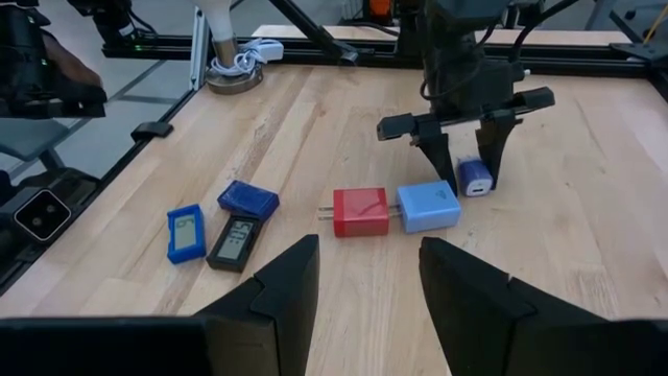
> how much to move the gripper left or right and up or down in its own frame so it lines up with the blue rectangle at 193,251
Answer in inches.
Go 6.0 in to the left and 4.7 in down.
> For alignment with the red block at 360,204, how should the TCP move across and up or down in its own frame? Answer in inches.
To line the gripper up with the red block at 360,204 in its own frame, it should move 0.5 in to the right and 3.1 in down.
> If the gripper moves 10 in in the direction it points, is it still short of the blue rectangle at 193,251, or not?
no
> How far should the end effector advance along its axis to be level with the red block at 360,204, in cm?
It's 22.2 cm.
